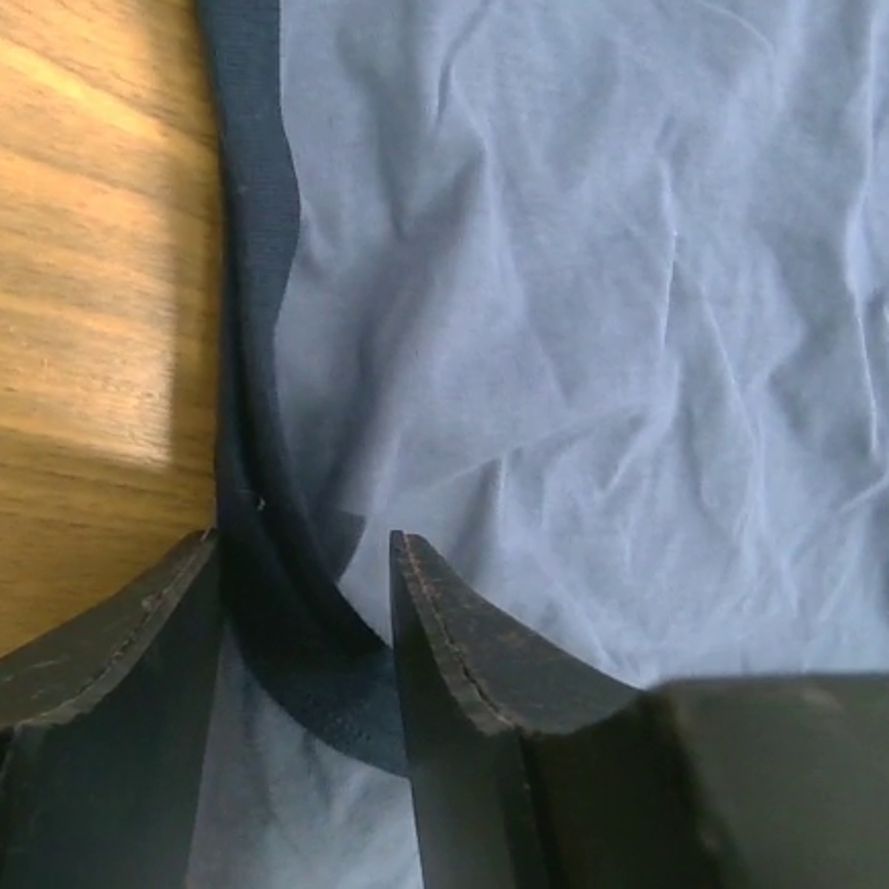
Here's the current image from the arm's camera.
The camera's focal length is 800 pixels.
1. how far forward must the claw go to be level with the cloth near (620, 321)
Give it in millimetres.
63
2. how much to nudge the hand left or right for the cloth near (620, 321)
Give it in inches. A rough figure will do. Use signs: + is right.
3
